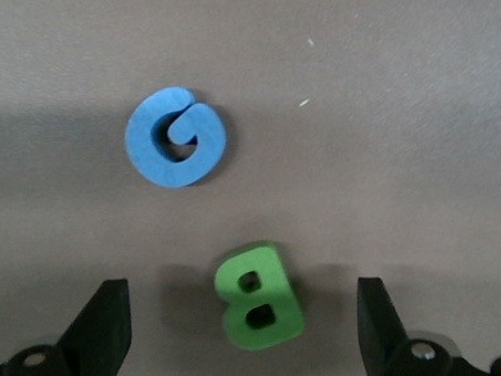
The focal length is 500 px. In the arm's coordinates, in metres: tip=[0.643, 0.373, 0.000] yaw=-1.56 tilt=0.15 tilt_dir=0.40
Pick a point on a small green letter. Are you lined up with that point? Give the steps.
Small green letter: pixel (262, 317)
Where the gripper would land: (242, 295)
Error right in the picture: about 0.006 m
Error up in the picture: about -0.008 m
Picture right, in the arm's axes = (cos(yaw), sin(yaw)) = (cos(-1.56), sin(-1.56)) = (0.011, -1.000)
Picture up, in the arm's axes = (-sin(yaw), cos(yaw)) = (1.000, 0.011)
Move = error right * picture right + error up * picture up = 0.006 * (0.011, -1.000) + (-0.008) * (1.000, 0.011) = (-0.008, -0.006) m
New position = tip + move = (0.643, 0.373) + (-0.008, -0.006) = (0.635, 0.367) m
Length of the move = sqrt((-0.008)^2 + (-0.006)^2) = 0.010 m
Lined up (within 0.02 m)? 0.010 < 0.02, so yes
